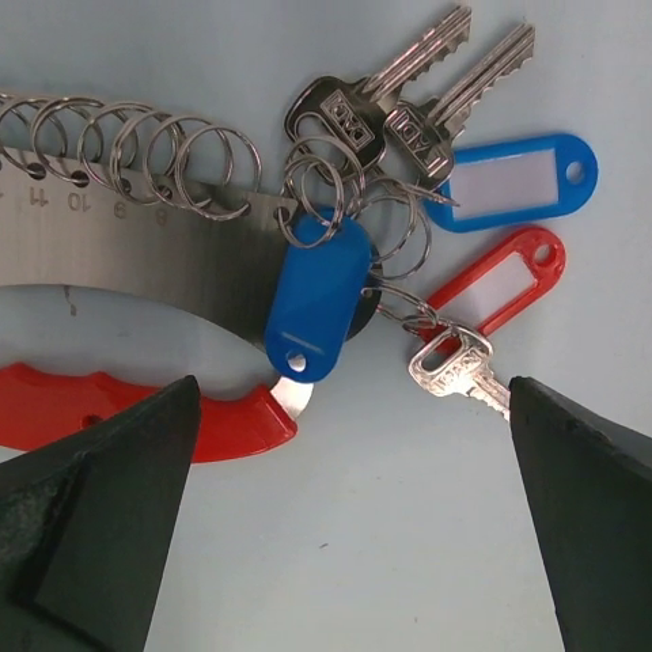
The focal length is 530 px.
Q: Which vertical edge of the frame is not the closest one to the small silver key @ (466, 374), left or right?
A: left
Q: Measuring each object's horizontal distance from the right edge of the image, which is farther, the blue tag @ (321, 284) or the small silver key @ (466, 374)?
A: the blue tag
